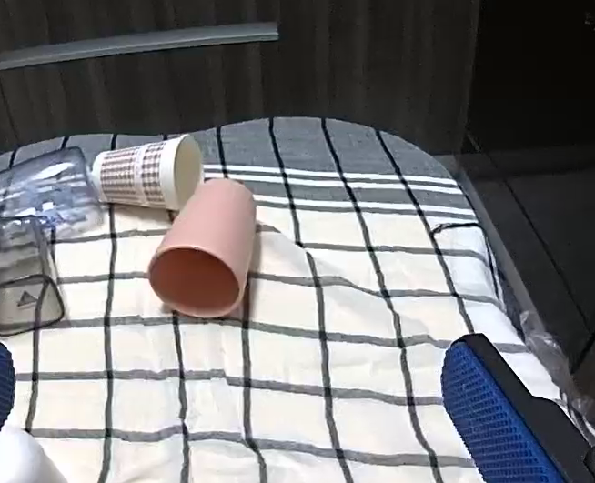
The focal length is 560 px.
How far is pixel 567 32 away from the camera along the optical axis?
2.300ft

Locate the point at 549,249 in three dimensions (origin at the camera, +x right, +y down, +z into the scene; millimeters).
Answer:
(417, 21, 860)

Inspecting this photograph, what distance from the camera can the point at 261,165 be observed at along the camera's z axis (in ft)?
1.921

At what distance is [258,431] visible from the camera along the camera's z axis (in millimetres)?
362

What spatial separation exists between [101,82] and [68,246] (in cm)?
67.3

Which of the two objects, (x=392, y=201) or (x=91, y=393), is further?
(x=392, y=201)

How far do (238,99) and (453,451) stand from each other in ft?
2.996

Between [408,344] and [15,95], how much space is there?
100.3cm

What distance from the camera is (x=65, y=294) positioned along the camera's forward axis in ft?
1.487

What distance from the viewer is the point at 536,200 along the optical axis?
35.31 inches

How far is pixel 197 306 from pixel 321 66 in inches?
30.34

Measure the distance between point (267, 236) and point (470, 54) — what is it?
0.801 metres

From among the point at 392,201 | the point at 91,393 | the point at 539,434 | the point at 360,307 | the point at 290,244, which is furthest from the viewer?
the point at 392,201

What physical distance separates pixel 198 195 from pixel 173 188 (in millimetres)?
40

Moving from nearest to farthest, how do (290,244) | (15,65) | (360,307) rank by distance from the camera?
(360,307) < (290,244) < (15,65)

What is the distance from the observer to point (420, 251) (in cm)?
48.7

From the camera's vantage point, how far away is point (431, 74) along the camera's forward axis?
1113 millimetres

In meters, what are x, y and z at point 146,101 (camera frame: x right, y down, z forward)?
(-0.308, -0.287, 1.099)

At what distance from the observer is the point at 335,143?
61.6cm

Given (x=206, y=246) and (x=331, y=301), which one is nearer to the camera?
(x=206, y=246)

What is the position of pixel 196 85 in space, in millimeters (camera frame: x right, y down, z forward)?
(-200, -314, 1087)

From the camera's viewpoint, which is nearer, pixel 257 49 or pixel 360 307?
pixel 360 307

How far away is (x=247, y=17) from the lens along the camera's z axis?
1.004 meters
